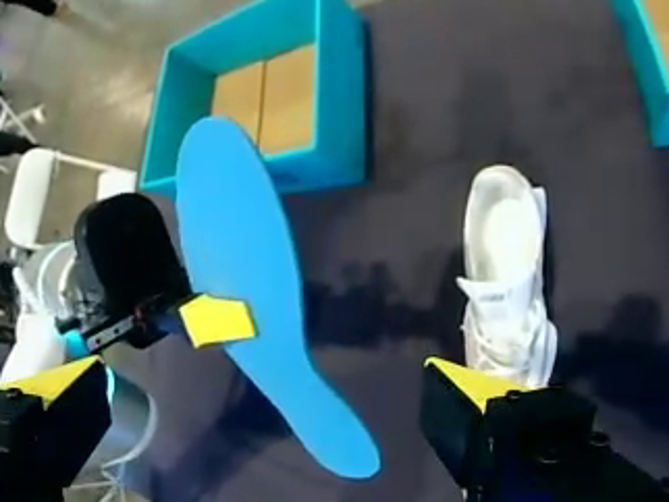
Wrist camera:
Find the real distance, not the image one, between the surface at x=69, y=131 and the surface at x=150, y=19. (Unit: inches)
48.7 inches
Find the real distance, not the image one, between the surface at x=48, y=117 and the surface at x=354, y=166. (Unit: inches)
166.3 inches
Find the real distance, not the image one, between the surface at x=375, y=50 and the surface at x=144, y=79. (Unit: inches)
95.9 inches
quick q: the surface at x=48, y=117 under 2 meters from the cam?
No
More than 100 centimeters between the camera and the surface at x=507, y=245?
No
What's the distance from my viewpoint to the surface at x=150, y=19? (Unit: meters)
2.698 meters
